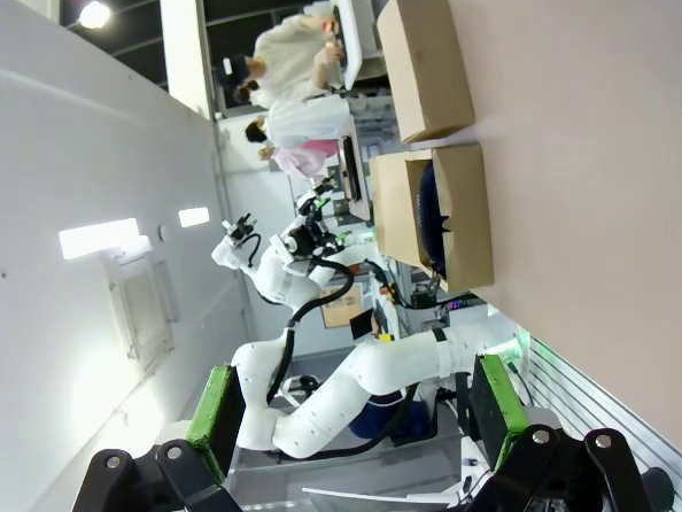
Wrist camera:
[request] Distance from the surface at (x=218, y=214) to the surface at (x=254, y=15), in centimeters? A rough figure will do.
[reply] 310
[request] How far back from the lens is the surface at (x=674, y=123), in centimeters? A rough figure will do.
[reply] 24
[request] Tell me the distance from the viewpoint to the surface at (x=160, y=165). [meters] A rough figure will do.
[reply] 3.60
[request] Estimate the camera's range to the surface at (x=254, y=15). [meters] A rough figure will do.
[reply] 5.54
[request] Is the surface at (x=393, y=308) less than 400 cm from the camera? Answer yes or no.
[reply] yes
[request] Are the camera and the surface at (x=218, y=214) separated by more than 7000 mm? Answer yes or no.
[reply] no
